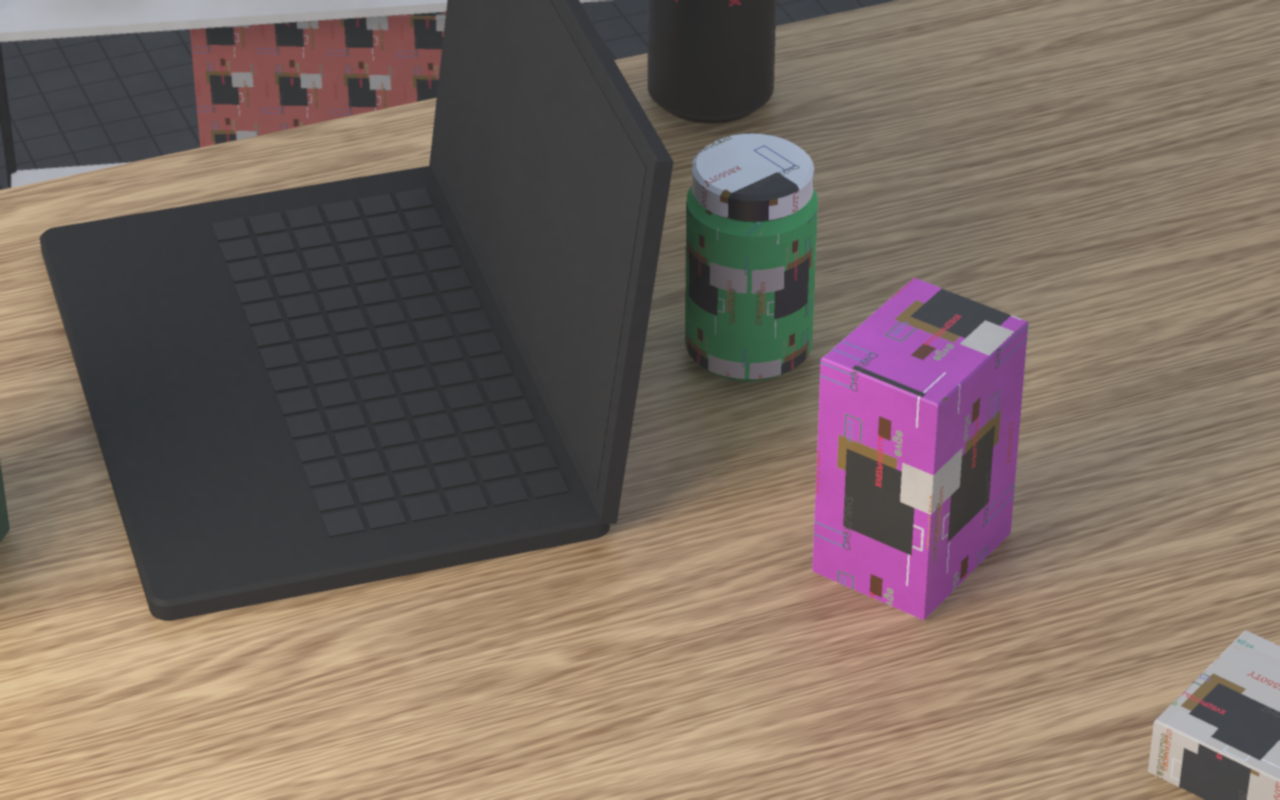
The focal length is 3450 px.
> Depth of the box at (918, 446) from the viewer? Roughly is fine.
146 cm
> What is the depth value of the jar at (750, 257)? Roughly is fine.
161 cm
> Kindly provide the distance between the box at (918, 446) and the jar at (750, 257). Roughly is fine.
18 cm
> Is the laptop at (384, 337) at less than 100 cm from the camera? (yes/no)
no
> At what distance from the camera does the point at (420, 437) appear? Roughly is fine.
160 cm
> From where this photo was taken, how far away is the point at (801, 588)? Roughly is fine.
153 cm
